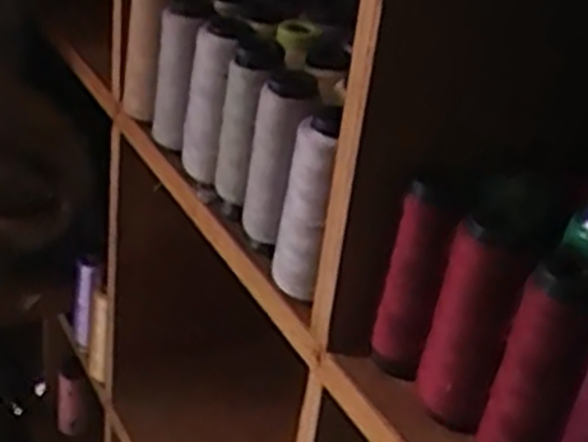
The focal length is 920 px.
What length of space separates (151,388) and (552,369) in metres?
0.554

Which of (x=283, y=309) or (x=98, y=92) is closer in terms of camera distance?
(x=283, y=309)

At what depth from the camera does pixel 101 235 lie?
884mm

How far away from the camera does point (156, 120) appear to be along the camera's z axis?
2.196 ft

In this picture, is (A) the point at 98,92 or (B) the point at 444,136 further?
(A) the point at 98,92

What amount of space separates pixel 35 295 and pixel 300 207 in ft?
1.658

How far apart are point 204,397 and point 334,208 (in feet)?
1.410

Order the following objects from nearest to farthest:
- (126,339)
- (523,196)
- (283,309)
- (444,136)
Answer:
(523,196) → (283,309) → (444,136) → (126,339)

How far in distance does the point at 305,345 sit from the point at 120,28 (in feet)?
1.024

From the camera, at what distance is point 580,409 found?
1.215 ft

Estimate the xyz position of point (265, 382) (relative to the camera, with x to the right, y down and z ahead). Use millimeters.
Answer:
(-25, 144, 824)

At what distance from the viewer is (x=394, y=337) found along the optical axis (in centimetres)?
48.5

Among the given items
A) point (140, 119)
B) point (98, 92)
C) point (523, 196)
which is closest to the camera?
point (523, 196)

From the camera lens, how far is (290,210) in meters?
0.519

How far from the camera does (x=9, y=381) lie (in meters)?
1.478

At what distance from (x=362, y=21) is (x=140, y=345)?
0.545 meters

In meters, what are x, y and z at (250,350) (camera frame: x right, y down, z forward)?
(-0.039, 0.116, 0.827)

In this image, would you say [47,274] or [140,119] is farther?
[47,274]

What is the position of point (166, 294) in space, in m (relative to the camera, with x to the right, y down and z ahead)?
(-0.119, 0.068, 0.862)

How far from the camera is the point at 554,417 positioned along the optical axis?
0.408m

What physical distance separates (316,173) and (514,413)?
0.162 meters

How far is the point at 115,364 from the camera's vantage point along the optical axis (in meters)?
0.897

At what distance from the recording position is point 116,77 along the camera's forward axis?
724 mm
